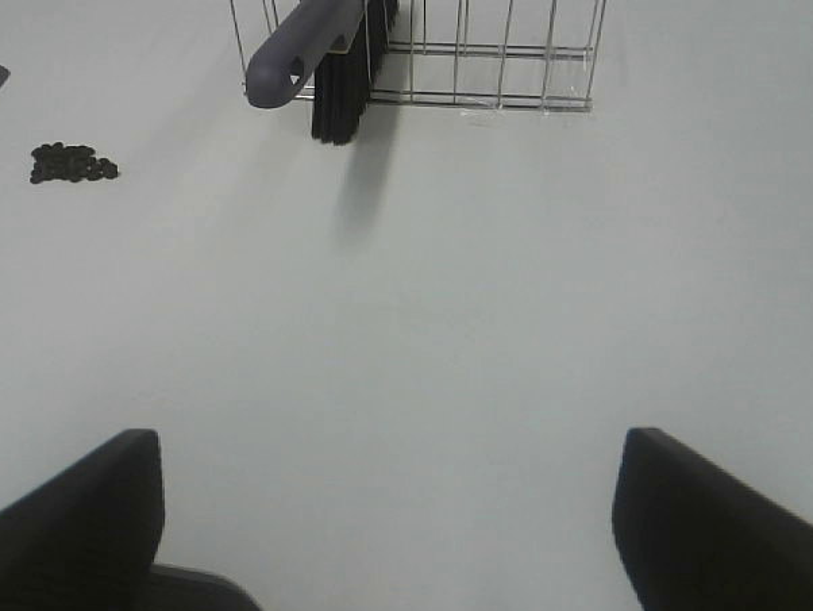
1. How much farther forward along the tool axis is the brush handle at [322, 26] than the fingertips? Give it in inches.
14.6 inches
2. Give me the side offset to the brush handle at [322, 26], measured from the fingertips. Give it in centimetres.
Left: 3.6 centimetres
